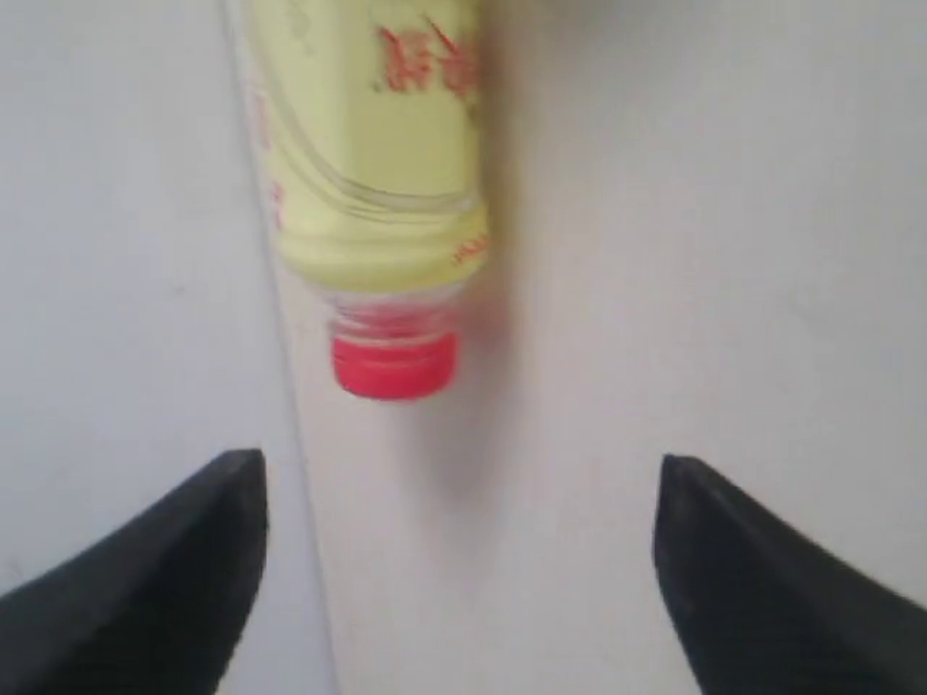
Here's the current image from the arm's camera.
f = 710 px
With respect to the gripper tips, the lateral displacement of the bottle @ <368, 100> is 2.4 centimeters to the left.
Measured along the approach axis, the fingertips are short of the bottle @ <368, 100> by 7.6 centimeters.
